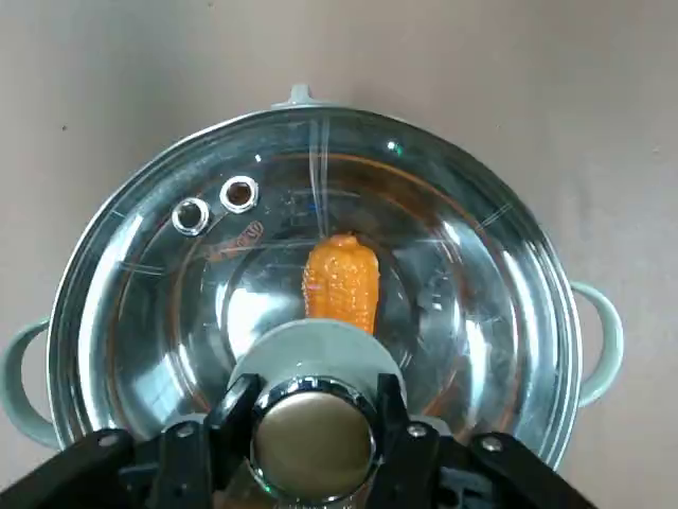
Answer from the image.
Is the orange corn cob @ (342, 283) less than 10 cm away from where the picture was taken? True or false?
False.
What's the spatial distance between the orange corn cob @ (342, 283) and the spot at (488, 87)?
Approx. 19.6 cm.
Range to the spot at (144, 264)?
Approx. 21.5 cm.
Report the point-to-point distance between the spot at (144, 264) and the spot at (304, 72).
Approx. 18.5 cm.
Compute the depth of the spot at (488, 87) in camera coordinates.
Approx. 31.3 cm.
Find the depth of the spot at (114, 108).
Approx. 30.3 cm.
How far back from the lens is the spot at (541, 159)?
Approx. 32.0 cm.
